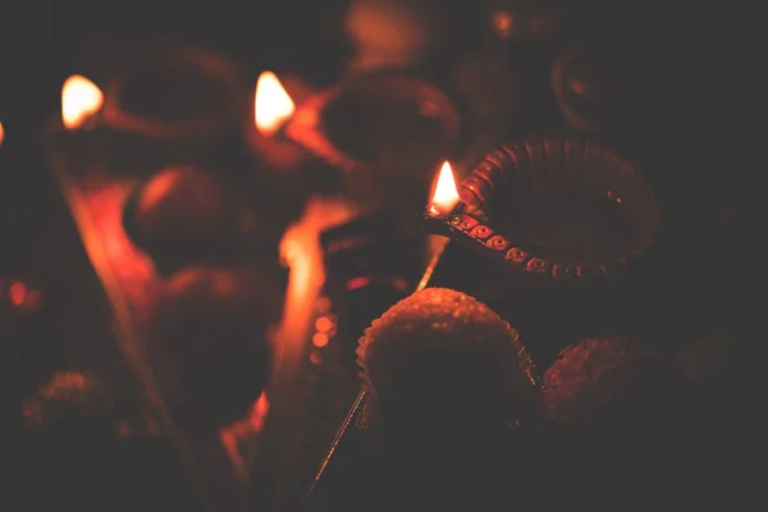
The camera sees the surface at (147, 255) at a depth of 350 mm.
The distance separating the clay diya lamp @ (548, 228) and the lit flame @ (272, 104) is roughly 125 mm.
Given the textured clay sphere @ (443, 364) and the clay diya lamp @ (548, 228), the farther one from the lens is the clay diya lamp.
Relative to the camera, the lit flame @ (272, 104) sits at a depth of 351 mm.
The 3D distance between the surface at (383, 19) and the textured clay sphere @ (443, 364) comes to 206 mm.
